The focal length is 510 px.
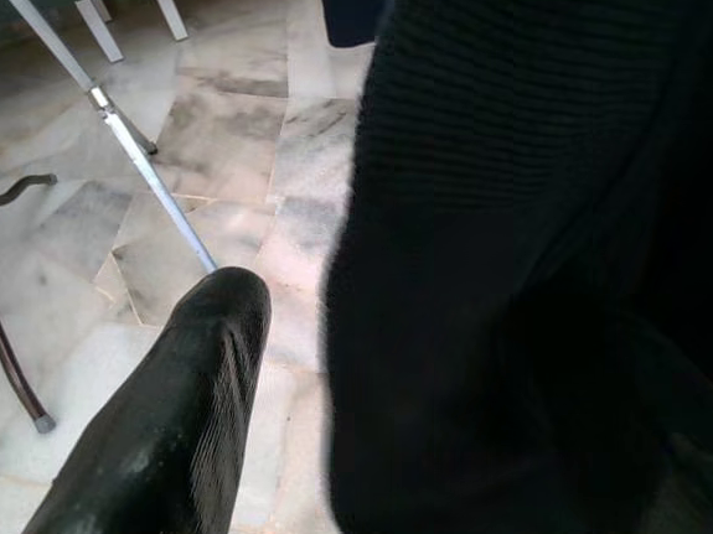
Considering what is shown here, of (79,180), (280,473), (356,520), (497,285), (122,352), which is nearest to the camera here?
(497,285)

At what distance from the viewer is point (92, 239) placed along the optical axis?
1024mm

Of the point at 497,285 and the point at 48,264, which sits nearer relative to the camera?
the point at 497,285

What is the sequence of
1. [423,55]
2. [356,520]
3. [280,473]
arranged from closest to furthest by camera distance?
[423,55] < [356,520] < [280,473]

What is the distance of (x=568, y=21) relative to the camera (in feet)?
0.191

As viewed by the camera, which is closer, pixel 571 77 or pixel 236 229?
pixel 571 77

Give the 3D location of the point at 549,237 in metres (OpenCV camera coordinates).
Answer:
(0.030, -0.005, 0.079)

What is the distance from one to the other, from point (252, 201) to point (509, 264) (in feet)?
3.258

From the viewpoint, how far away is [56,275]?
0.986 metres

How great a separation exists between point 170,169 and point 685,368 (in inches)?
45.73

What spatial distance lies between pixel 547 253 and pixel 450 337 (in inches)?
0.85

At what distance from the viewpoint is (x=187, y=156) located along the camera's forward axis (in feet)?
3.697

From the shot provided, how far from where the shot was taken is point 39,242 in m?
1.036

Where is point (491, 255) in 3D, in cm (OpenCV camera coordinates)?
(2.0, -0.2, 7.4)

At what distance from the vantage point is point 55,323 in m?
0.929

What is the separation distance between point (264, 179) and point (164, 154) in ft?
0.866

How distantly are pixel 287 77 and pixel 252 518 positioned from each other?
3.211 ft

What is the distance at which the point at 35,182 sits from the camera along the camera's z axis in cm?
104.9

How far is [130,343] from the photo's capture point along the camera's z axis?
89.1 cm

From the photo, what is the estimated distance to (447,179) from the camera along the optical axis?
0.210 ft

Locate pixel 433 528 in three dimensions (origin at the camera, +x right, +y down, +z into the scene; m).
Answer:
(0.015, 0.053, 0.100)

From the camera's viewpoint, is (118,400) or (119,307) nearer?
(118,400)

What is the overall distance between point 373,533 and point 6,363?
0.893 metres
